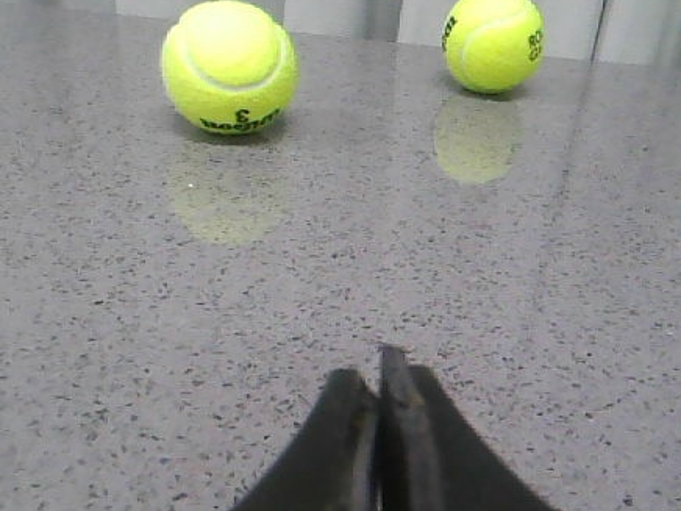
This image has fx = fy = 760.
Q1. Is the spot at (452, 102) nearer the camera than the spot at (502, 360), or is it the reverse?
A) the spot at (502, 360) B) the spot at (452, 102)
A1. A

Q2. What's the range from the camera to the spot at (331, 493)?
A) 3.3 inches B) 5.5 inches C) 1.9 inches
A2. A

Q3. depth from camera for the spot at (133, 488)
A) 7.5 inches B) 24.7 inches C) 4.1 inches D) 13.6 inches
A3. A

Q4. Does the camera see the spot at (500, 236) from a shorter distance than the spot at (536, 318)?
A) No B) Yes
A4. A

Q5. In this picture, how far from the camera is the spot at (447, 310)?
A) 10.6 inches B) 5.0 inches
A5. A

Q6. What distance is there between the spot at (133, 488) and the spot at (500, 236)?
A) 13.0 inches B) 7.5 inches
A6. B

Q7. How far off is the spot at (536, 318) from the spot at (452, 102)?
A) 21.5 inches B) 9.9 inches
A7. B

